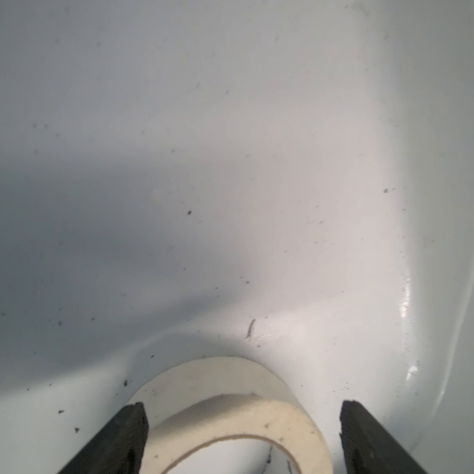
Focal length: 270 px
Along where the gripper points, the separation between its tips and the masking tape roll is 0.9 centimetres.
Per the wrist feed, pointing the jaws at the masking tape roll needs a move down.
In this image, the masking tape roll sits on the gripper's left.
